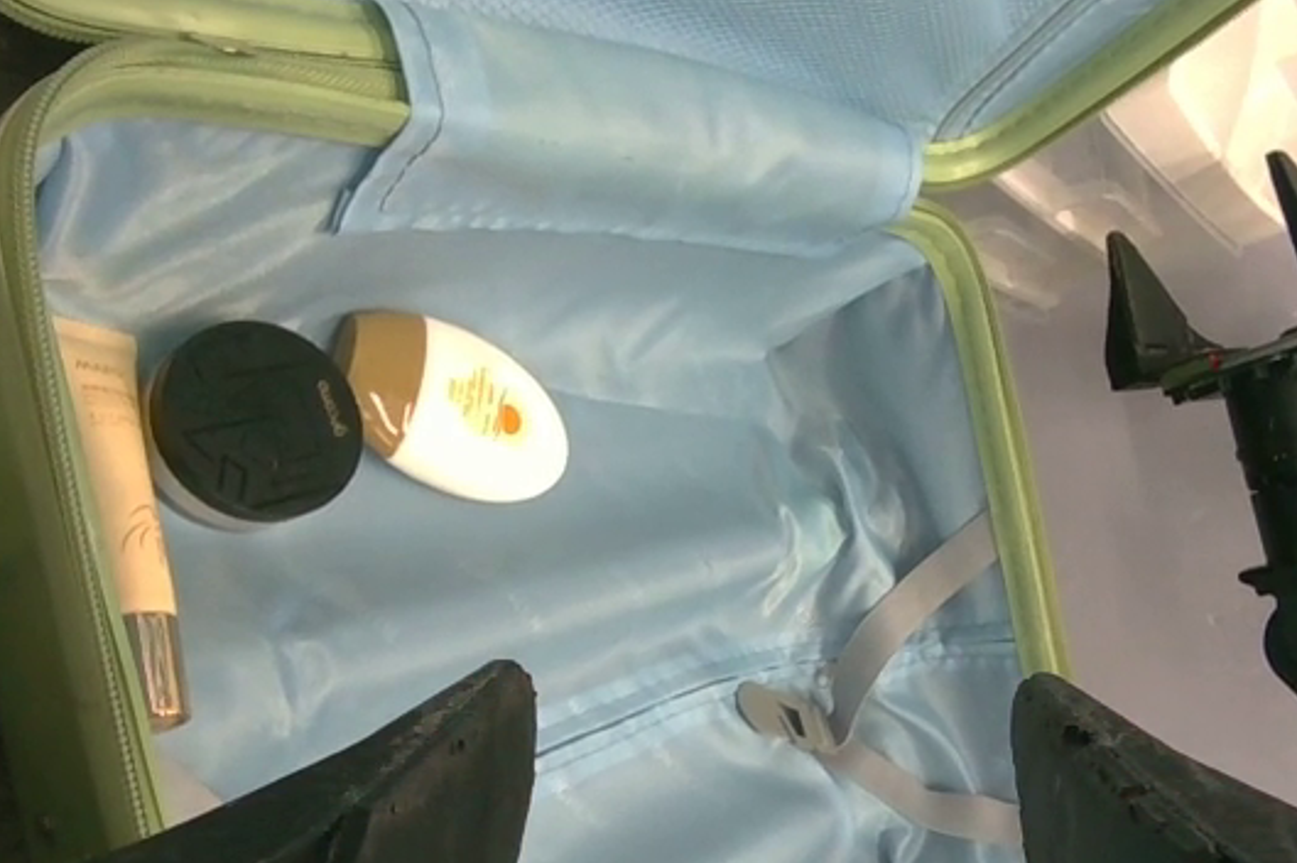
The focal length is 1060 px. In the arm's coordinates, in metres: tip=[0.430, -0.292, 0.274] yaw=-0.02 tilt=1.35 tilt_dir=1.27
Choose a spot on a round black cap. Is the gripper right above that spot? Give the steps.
Round black cap: pixel (248, 400)
Where the gripper would land: (126, 802)
Gap right in the picture ~ 0.010 m
Gap up in the picture ~ 0.121 m
Picture right, in the arm's axes = (cos(yaw), sin(yaw)) = (cos(-0.02), sin(-0.02)) = (1.000, -0.020)
Picture up, in the arm's axes = (-sin(yaw), cos(yaw)) = (0.020, 1.000)
Move = gap right * picture right + gap up * picture up = 0.010 * (1.000, -0.020) + 0.121 * (0.020, 1.000) = (0.012, 0.121) m
New position = tip + move = (0.430, -0.292) + (0.012, 0.121) = (0.442, -0.171) m
Distance to move = sqrt(0.012**2 + 0.121**2) = 0.122 m
Lined up (within 0.02 m)? 0.122 >= 0.02, so no
